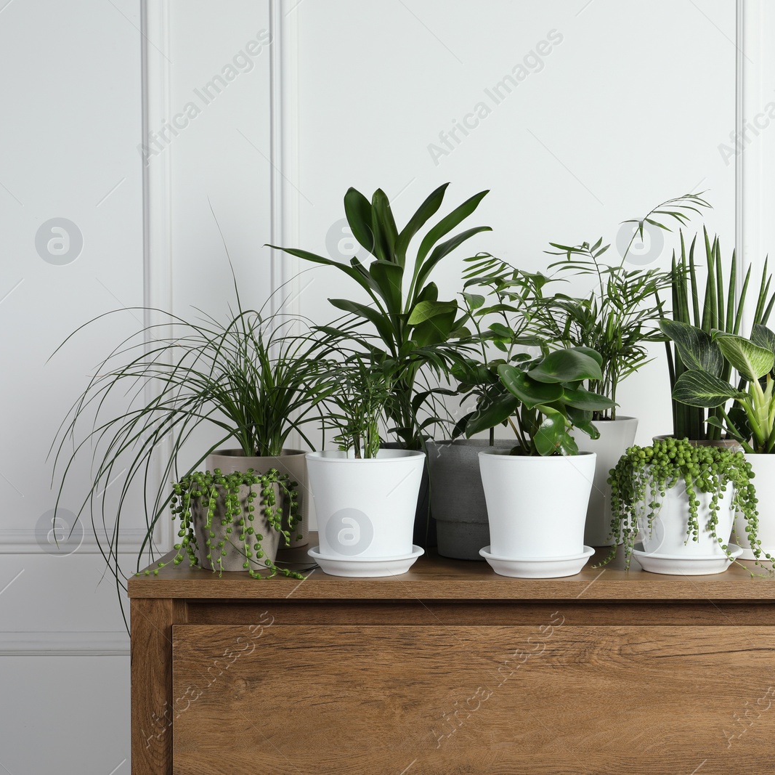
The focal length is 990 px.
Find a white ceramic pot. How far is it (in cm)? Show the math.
Position in the image: (605, 461)
Edge pixels: (593, 545), (613, 420)
Apparent span = √((613 - 593)² + (545 - 420)²) = 127 px
Actual span ≈ 14.6 cm
Distance from the camera = focal length · actual span / apparent span = 990 · 14.6 / 127 = 113.8 cm
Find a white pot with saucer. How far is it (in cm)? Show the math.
Position in the image: (365, 511)
Edge pixels: (363, 575), (367, 458)
Apparent span = √((367 - 363)² + (575 - 458)²) = 117 px
Actual span ≈ 12.3 cm
Distance from the camera = focal length · actual span / apparent span = 990 · 12.3 / 117 = 104.1 cm
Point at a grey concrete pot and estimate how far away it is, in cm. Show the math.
Position in the image: (460, 495)
Edge pixels: (458, 439), (460, 559)
Apparent span = √((460 - 458)² + (559 - 439)²) = 120 px
Actual span ≈ 13.6 cm
Distance from the camera = focal length · actual span / apparent span = 990 · 13.6 / 120 = 112.2 cm
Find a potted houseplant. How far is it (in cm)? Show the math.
Position in the image: (406, 309)
Edge pixels: (382, 191), (427, 542)
Apparent span = √((427 - 382)² + (542 - 191)²) = 354 px
Actual span ≈ 40.8 cm
Distance from the camera = focal length · actual span / apparent span = 990 · 40.8 / 354 = 114.1 cm
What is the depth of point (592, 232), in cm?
140.1
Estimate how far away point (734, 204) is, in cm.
139.7
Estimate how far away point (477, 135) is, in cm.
140.7
